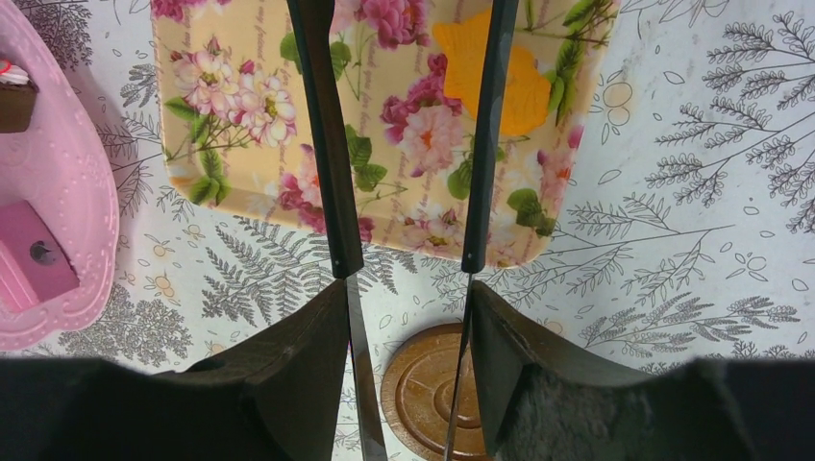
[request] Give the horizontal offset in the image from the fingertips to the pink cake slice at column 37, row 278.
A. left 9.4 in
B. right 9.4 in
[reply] A
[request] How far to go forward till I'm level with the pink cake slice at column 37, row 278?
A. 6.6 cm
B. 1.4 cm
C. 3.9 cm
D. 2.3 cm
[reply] A
